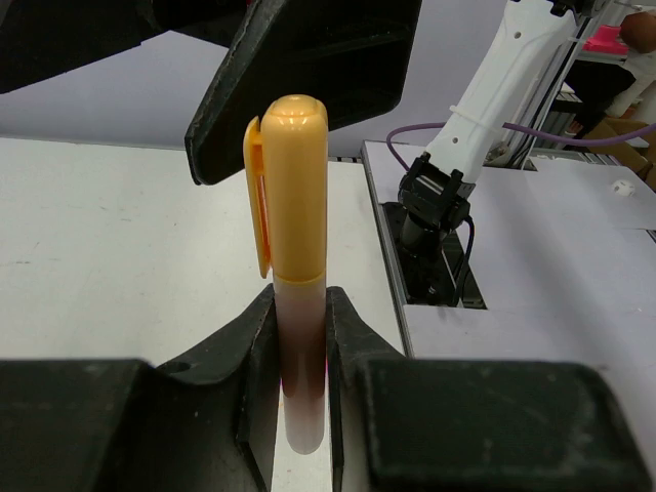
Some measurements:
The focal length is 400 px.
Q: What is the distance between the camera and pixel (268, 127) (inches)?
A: Approximately 3.3 inches.
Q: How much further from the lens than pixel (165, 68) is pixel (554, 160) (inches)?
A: Approximately 8.1 inches.
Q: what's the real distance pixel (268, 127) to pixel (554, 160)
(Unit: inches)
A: Approximately 37.5 inches.
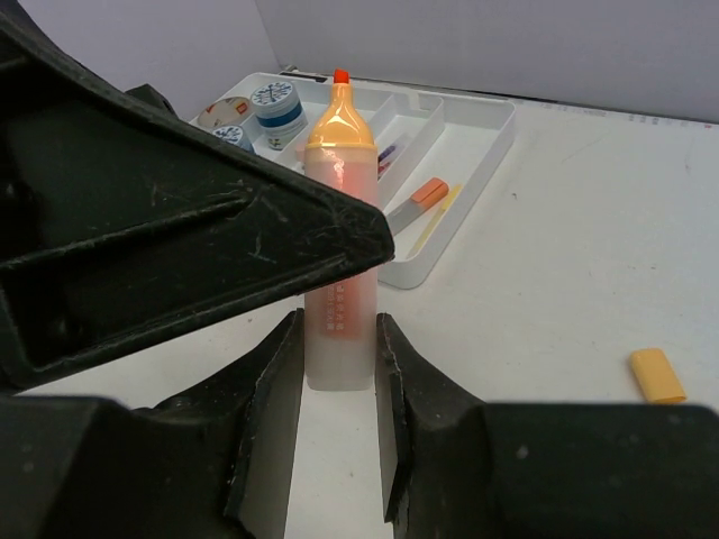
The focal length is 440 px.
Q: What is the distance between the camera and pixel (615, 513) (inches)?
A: Approximately 1.2 inches.
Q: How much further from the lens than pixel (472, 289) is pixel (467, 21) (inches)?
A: Approximately 6.8 inches.
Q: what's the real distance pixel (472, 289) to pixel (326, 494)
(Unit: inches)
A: Approximately 8.5 inches.
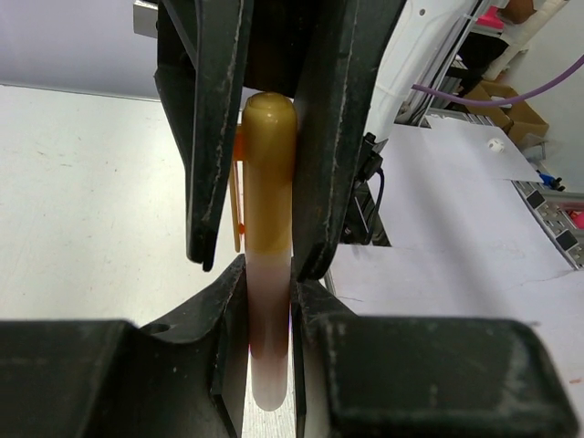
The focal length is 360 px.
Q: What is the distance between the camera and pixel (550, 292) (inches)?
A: Approximately 24.1 inches.
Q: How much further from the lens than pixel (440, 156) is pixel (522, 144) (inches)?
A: Approximately 63.9 inches.
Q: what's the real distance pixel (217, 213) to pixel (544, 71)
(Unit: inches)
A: Approximately 117.2 inches.
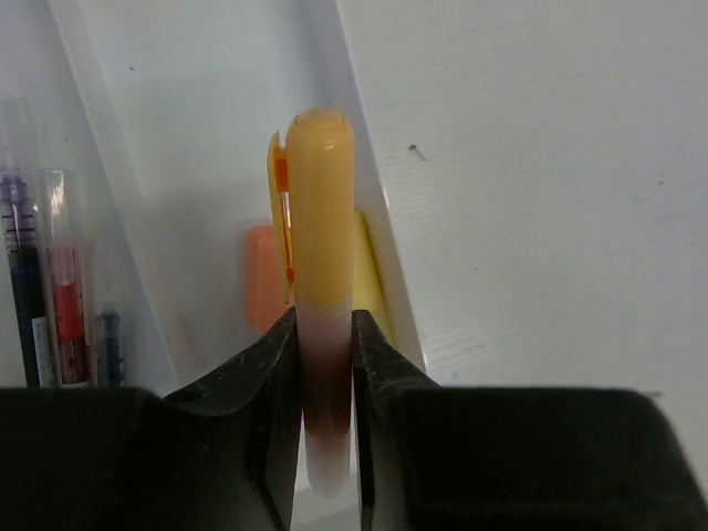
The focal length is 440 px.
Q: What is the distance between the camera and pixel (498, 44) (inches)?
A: Approximately 8.6 inches.
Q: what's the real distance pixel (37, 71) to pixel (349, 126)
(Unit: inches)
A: Approximately 5.9 inches.
